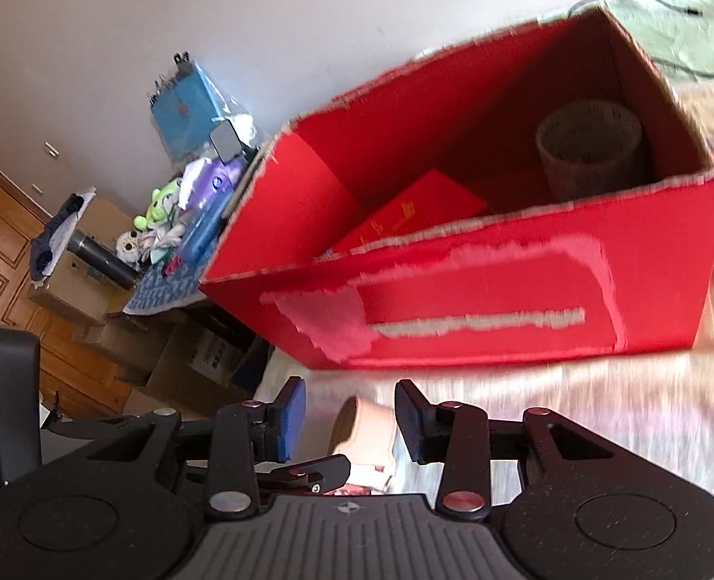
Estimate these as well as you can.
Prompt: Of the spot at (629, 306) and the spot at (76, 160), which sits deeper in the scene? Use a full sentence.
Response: Of the spot at (629, 306) and the spot at (76, 160), the camera is farther from the spot at (76, 160).

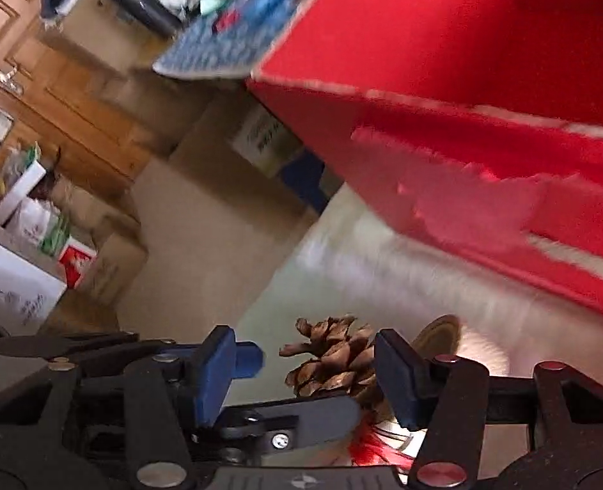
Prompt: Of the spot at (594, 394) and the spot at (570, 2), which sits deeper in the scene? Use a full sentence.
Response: Of the spot at (594, 394) and the spot at (570, 2), the camera is farther from the spot at (570, 2).

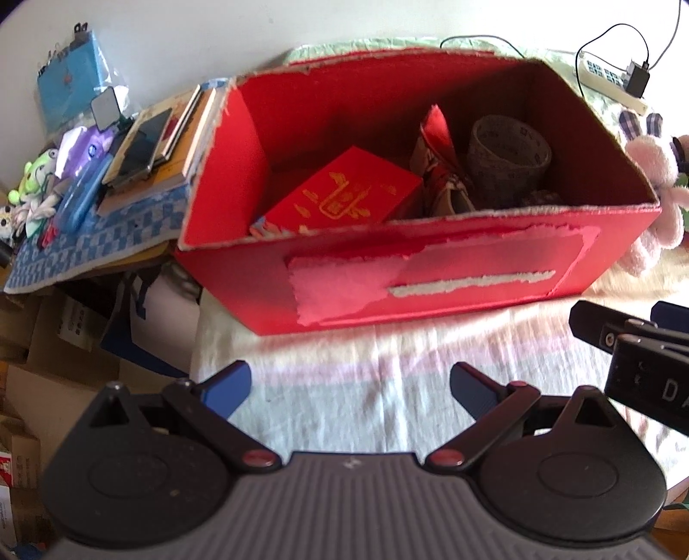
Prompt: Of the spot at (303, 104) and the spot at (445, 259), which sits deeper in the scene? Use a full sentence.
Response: Of the spot at (303, 104) and the spot at (445, 259), the camera is farther from the spot at (303, 104).

